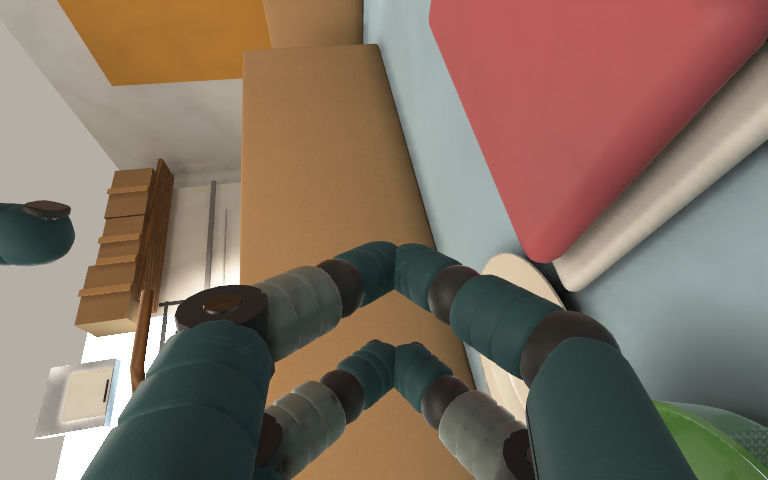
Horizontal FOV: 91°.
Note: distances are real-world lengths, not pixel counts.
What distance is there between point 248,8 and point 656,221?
3215mm

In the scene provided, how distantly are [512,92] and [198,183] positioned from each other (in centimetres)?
438.9

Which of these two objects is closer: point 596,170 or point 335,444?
point 596,170

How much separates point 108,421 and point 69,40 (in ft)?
8.860

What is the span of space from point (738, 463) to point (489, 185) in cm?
25.4

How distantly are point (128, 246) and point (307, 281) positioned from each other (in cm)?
359.6

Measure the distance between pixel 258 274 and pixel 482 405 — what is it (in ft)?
1.508

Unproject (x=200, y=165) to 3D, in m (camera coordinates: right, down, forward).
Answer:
(-1.966, -0.798, 4.087)

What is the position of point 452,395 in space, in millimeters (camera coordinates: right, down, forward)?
(19, 44, 108)

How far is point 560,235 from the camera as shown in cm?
20.3

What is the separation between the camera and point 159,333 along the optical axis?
3.090m

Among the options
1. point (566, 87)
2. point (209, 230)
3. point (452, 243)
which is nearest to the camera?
point (566, 87)

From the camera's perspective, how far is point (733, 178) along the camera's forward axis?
0.476 ft

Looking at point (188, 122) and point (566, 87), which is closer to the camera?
point (566, 87)

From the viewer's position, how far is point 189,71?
3.031 m

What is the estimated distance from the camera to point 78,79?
3075 mm

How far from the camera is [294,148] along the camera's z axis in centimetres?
64.1

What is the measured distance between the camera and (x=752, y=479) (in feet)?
0.475

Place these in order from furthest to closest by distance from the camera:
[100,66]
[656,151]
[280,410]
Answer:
1. [100,66]
2. [656,151]
3. [280,410]

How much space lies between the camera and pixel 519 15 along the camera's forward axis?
0.672 ft

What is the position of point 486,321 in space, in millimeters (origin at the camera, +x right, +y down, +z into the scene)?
(22, 18, 83)

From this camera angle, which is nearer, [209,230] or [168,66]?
[168,66]

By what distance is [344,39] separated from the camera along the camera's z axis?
1006 millimetres
